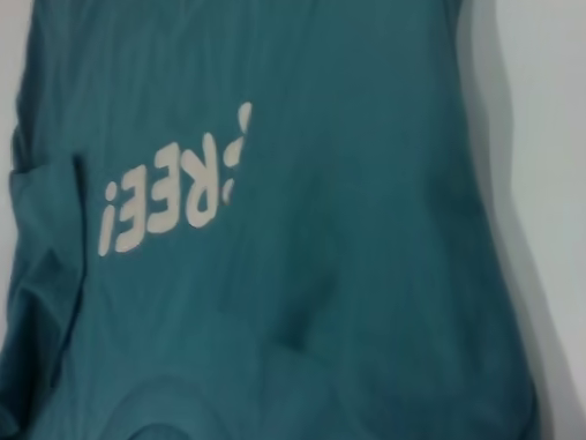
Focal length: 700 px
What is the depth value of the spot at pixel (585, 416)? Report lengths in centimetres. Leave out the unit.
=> 21.0
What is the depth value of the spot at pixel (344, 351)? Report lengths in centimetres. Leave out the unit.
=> 27.5
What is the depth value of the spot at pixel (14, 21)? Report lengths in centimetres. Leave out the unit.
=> 72.8
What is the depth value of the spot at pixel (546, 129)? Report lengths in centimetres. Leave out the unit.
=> 23.6
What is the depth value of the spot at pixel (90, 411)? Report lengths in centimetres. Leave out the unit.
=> 43.4
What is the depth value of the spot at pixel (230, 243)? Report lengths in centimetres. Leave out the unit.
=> 35.2
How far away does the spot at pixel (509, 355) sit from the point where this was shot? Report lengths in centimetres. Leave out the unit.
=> 22.7
